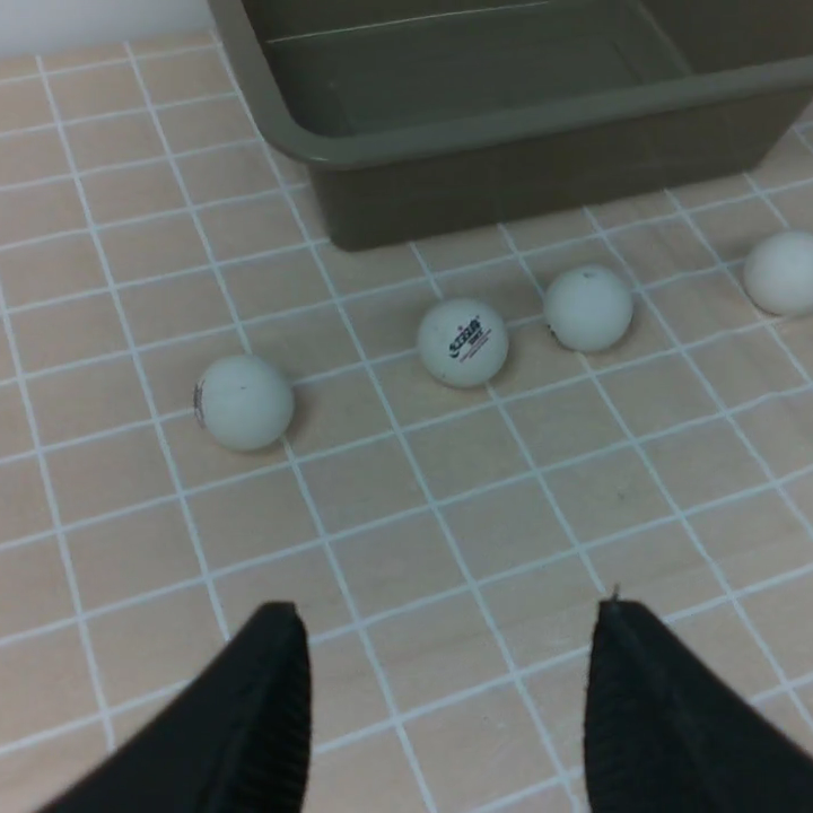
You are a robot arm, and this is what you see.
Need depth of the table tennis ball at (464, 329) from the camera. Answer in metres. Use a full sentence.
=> Relative to the camera, the table tennis ball at (464, 329) sits at a depth of 0.429 m.
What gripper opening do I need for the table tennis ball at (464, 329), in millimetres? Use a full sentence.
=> The width of the table tennis ball at (464, 329) is 38 mm.
